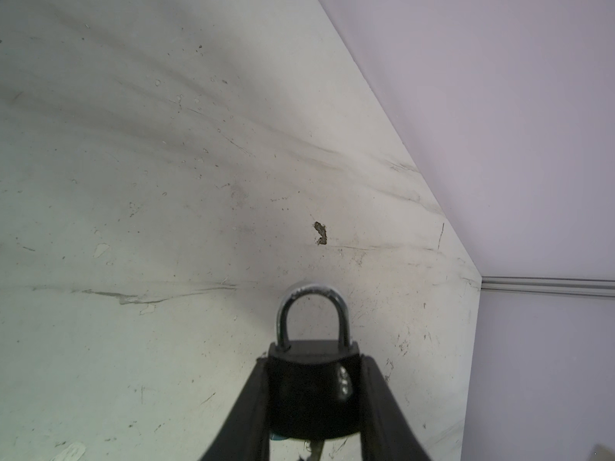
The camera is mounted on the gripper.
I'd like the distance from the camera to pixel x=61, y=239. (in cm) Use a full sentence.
The depth of pixel x=61, y=239 is 18.9 cm.
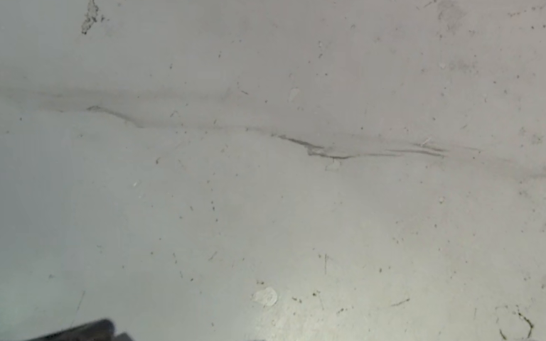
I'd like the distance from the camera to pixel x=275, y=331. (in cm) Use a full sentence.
The depth of pixel x=275, y=331 is 35.2 cm.
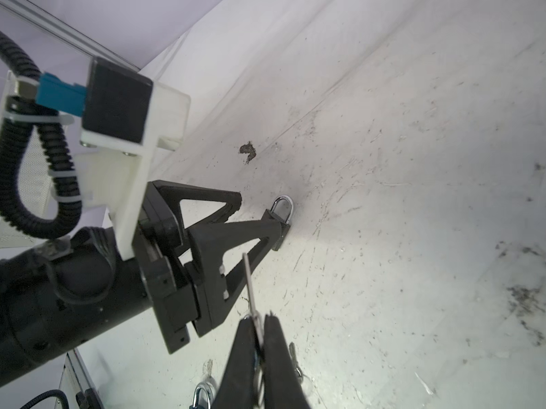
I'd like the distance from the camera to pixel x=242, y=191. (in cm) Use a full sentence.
The depth of pixel x=242, y=191 is 28.2 cm.
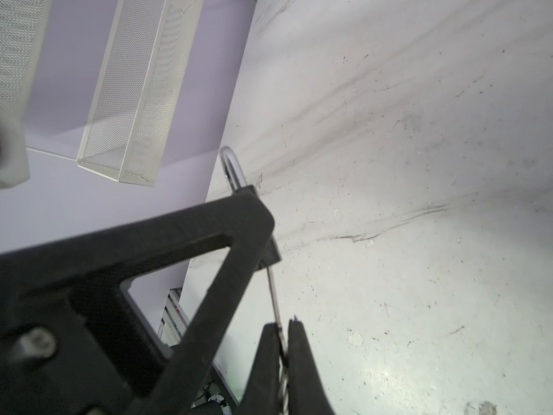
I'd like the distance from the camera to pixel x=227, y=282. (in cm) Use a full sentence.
The depth of pixel x=227, y=282 is 7.0 cm.
